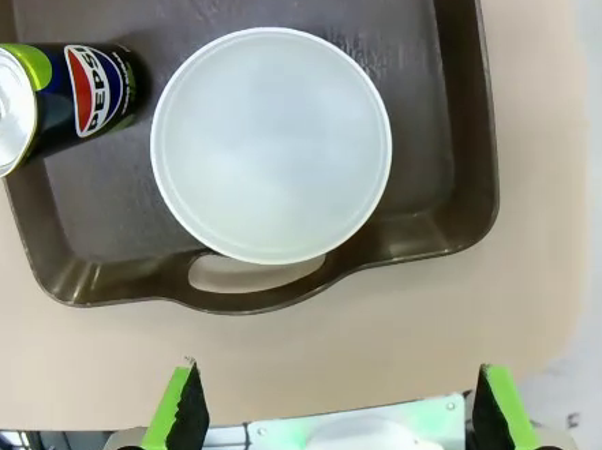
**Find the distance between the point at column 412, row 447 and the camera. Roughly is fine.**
From where the picture was taken, the point at column 412, row 447 is about 49 cm away.

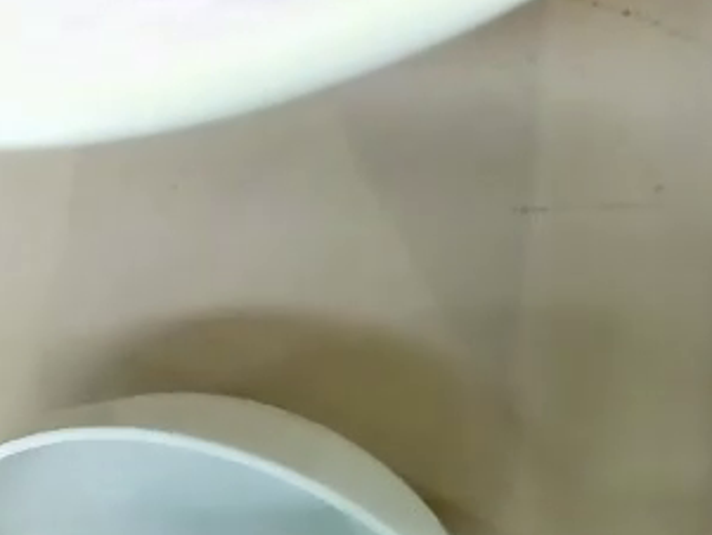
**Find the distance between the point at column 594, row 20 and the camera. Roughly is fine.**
From where the picture was taken, the point at column 594, row 20 is about 14 cm away.

